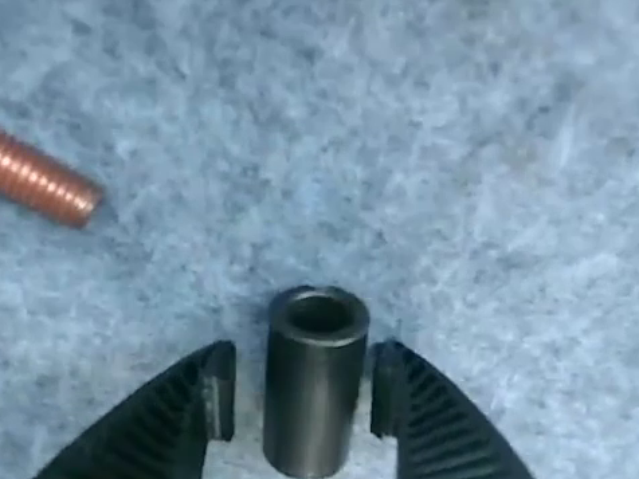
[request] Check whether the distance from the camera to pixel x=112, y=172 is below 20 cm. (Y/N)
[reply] Y.
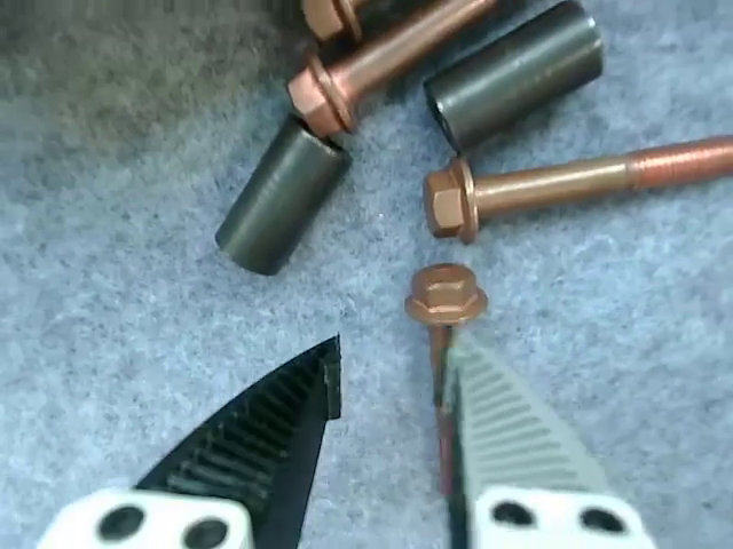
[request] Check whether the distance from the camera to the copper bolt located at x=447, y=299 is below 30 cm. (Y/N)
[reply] Y.
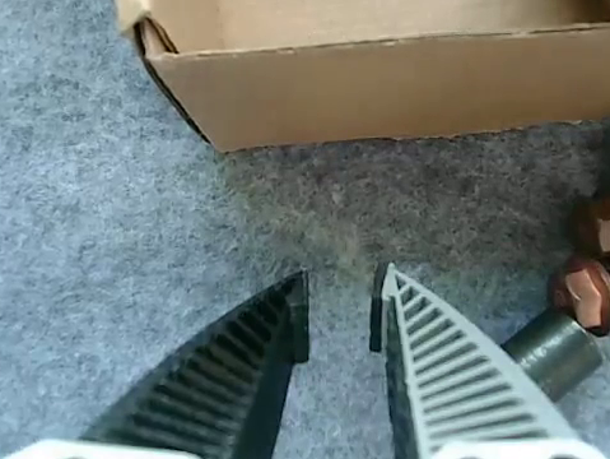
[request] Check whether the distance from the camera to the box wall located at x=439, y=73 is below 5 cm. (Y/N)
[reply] N.
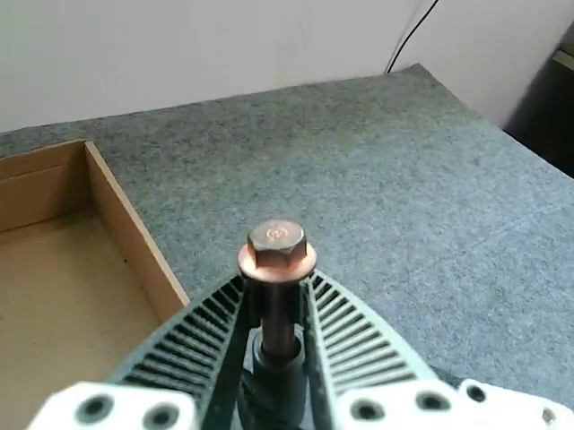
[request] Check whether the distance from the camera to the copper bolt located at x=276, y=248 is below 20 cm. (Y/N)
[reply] Y.
